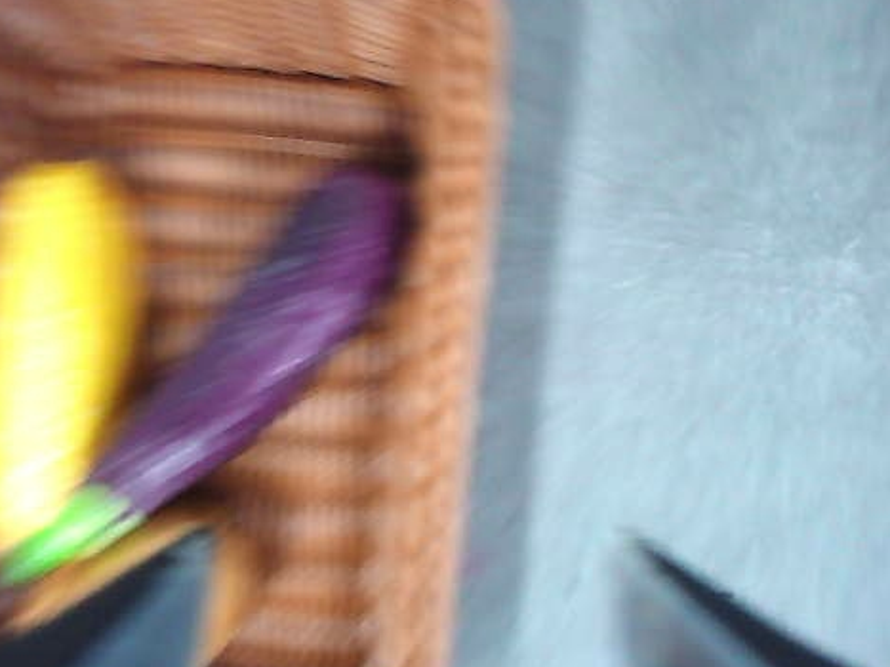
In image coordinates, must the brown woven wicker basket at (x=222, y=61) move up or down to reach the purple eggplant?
Down
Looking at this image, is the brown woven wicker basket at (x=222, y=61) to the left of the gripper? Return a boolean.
True
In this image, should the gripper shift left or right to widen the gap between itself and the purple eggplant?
Right
